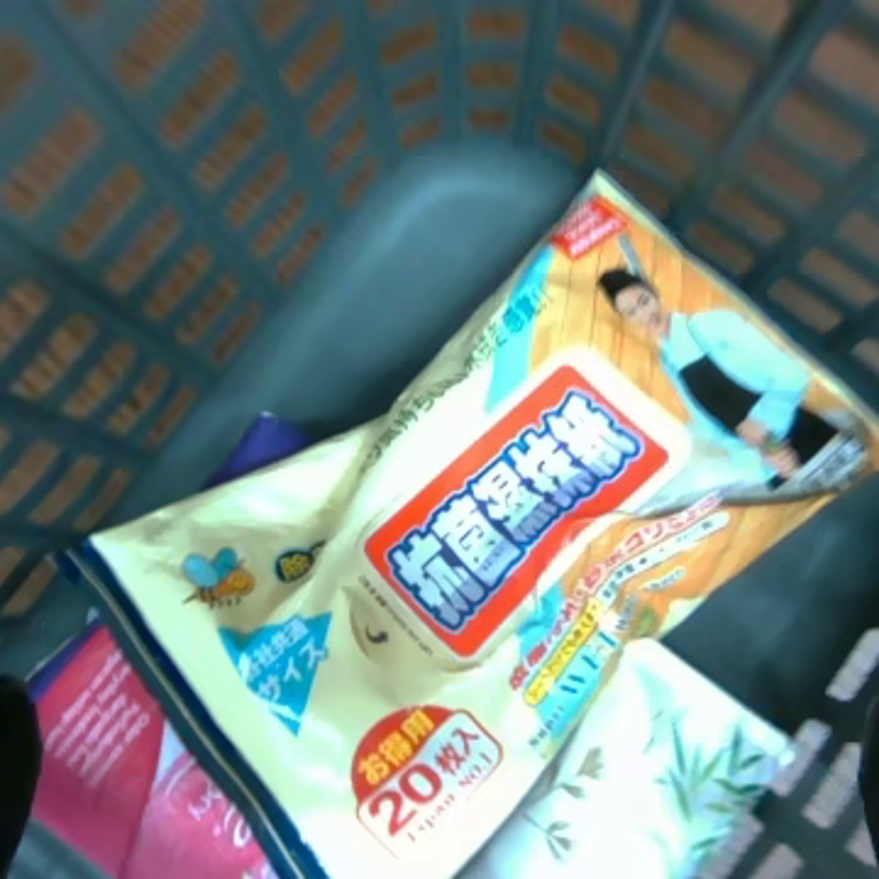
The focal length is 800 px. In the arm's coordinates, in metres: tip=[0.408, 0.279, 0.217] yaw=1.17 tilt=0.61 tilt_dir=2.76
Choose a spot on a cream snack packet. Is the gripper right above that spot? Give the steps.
Cream snack packet: at (382, 606)
Spot straight below the gripper: (440, 635)
Error right in the image ≈ -0.016 m
Error up in the image ≈ 0.007 m
Image right, in the arm's axes = (cos(yaw), sin(yaw)) = (cos(1.17), sin(1.17)) = (0.390, 0.921)
Image up, in the arm's axes = (-sin(yaw), cos(yaw)) = (-0.921, 0.390)
Move = error right · image right + error up · image up = -0.016 · (0.390, 0.921) + 0.007 · (-0.921, 0.390) = (-0.013, -0.012) m
Target = tip + move = (0.408, 0.279) + (-0.013, -0.012) = (0.395, 0.267) m
Length of the move = √((-0.013)² + (-0.012)²) = 0.018 m
Lined up (within 0.02 m)? 0.018 < 0.02, so yes
